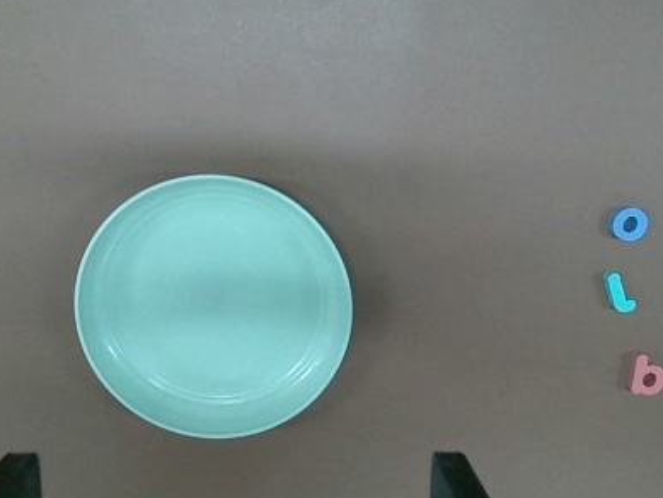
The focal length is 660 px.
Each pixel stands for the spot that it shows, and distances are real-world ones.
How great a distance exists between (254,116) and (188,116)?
0.05 metres

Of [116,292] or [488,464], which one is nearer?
[116,292]

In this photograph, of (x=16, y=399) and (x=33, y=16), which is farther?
(x=16, y=399)

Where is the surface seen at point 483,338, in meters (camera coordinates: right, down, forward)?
(0.113, 0.067, 0.511)

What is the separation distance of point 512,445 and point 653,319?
143 mm

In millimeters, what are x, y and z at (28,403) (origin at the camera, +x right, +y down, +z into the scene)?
(-239, 121, 506)

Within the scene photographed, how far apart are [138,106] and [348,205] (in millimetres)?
166

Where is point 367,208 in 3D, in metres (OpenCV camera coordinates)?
(0.025, -0.029, 0.482)

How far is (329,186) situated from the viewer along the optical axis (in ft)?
1.56

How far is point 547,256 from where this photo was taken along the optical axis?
1.631 ft

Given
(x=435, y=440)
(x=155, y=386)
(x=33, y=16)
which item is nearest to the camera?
(x=33, y=16)

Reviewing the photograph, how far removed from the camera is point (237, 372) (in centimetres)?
50.1

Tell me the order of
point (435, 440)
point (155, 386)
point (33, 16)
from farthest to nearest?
1. point (435, 440)
2. point (155, 386)
3. point (33, 16)

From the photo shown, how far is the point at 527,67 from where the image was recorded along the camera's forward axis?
46.3cm

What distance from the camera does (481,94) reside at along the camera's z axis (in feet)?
1.53

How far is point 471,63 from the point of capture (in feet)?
1.51

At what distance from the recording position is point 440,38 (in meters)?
0.46

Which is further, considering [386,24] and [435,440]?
[435,440]

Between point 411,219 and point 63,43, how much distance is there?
27.6cm

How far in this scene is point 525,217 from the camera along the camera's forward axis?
19.26 inches

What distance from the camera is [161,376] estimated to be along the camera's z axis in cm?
49.8

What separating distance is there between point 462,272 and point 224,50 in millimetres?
235
